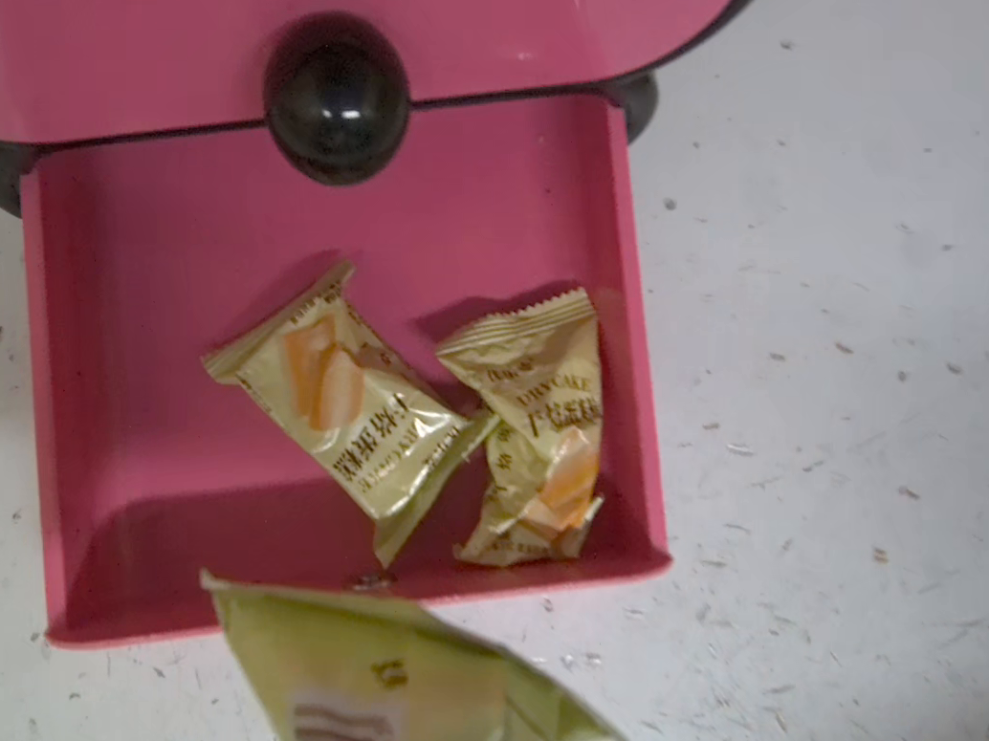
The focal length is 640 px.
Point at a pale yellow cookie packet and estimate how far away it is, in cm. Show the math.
Pixel: (316, 367)
Endpoints: (277, 314), (439, 492)
Size in pixels = sqrt((439 - 277)**2 + (492 - 314)**2) = 241 px
Physical size ~ 7.1 cm
Depth = focal length * physical size / size in pixels = 640 * 7.1 / 241 = 18.9 cm
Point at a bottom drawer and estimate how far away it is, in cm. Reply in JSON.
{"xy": [175, 231], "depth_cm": 21.3}
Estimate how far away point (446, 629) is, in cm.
8.1
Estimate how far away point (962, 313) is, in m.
0.237
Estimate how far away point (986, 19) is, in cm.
25.3
